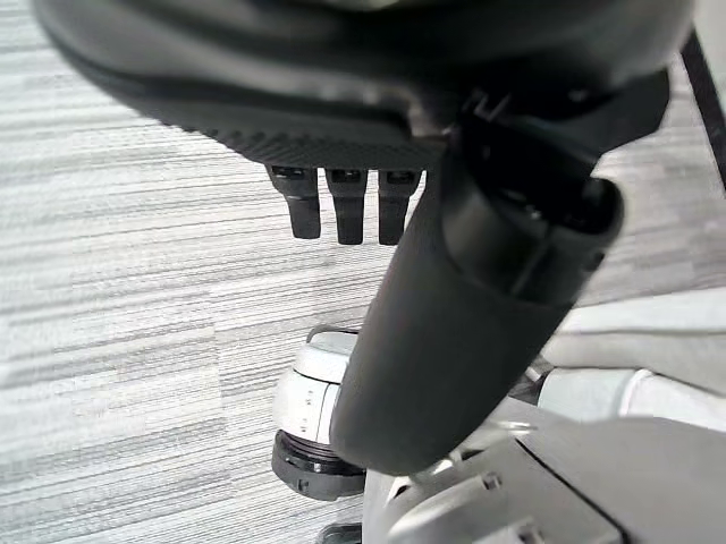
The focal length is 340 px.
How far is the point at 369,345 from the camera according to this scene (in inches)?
3.39

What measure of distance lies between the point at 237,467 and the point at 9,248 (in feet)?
1.674

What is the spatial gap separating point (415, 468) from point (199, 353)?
57.0cm

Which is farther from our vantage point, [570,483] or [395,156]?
[570,483]

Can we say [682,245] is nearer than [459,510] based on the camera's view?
No

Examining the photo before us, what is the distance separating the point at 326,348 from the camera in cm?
32.6

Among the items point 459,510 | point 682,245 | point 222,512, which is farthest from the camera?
point 682,245

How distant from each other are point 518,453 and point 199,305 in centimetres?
58.0

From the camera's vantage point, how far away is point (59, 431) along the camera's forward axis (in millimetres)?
526

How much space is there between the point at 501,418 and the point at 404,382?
0.113 meters

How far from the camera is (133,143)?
0.610 metres

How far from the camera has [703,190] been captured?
2.839 feet

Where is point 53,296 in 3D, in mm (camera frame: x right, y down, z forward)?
(-523, 18, 549)

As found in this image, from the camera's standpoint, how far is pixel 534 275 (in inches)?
2.28

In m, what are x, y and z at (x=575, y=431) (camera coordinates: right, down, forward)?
(0.080, 0.060, 0.141)

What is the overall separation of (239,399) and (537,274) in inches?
24.10

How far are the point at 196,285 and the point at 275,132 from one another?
60.7 centimetres

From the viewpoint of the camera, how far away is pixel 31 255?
0.550 meters

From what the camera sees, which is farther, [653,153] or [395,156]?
[653,153]

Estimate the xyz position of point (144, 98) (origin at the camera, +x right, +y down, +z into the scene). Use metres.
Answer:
(-0.037, -0.030, 0.054)

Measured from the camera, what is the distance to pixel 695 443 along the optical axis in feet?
0.360

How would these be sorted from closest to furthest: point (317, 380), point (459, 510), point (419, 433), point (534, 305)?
point (534, 305) → point (419, 433) → point (459, 510) → point (317, 380)

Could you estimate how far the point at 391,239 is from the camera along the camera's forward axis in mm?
155
